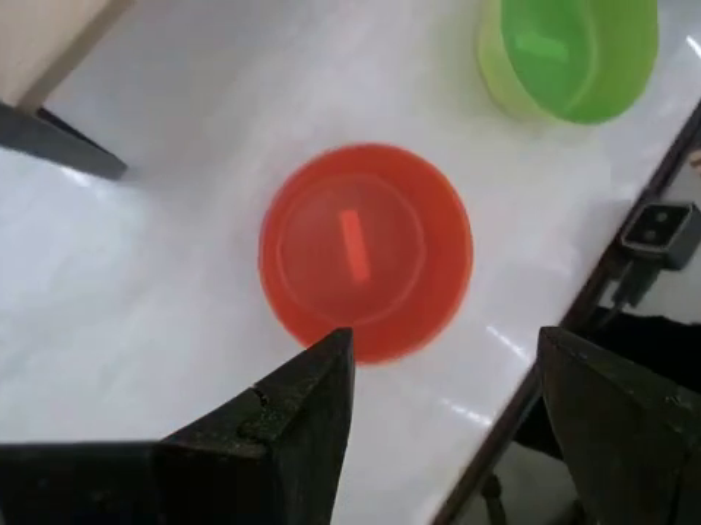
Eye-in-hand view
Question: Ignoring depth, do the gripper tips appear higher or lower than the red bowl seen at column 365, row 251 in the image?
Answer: Lower.

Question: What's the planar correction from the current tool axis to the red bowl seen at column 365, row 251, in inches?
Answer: 1.4 inches to the left, then 1.6 inches down.

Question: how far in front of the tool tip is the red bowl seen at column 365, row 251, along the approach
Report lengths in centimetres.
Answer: 19.8 centimetres.

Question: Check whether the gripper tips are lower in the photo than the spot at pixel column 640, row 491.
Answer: No.

